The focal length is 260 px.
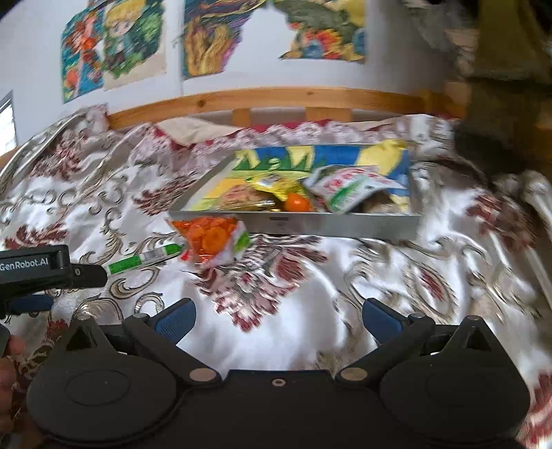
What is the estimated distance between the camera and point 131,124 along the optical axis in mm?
612

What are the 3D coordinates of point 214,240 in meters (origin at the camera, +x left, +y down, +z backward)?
(0.066, 0.002, -0.258)

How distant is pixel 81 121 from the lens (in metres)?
0.476

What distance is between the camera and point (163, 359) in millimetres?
60

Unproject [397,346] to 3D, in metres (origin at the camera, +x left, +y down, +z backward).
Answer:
(-0.035, 0.032, -0.066)

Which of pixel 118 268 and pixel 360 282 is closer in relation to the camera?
pixel 360 282

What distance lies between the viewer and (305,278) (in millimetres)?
220

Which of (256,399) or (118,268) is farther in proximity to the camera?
(118,268)

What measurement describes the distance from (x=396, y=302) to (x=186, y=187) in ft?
1.426

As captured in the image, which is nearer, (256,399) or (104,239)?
(256,399)

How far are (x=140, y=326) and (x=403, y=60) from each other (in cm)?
79.9

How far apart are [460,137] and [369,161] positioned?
7.54 inches

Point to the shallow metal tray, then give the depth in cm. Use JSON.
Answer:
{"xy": [331, 225], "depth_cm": 28.8}

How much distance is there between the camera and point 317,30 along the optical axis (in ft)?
1.708

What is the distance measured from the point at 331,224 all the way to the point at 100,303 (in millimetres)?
259

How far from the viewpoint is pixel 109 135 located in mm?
503

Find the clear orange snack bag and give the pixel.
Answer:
(212,240)

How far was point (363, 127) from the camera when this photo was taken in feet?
1.793

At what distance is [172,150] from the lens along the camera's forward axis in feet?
1.734
